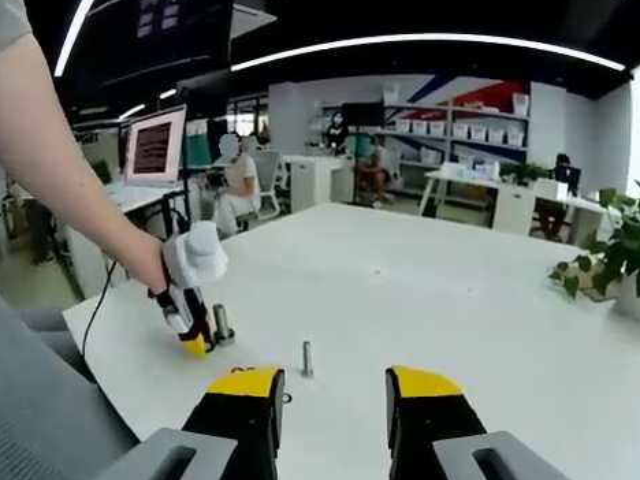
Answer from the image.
What's the camera depth reading for the surface at (364,311)?
0.52 m.

Tell me how far it is between the surface at (229,178) and the surface at (364,311).
2.24 m.

Which is nearer in depth, the surface at (502,170) or the surface at (401,198)?
The surface at (502,170).

Estimate depth: the surface at (196,348).
0.37 m.

Is it the surface at (229,178) or the surface at (461,107) that's farther from the camera?
The surface at (461,107).

is the camera less than 2 m away from the surface at (479,86)
No.

For the log: distance between the surface at (196,348) and the surface at (479,86)?
5.87 m.

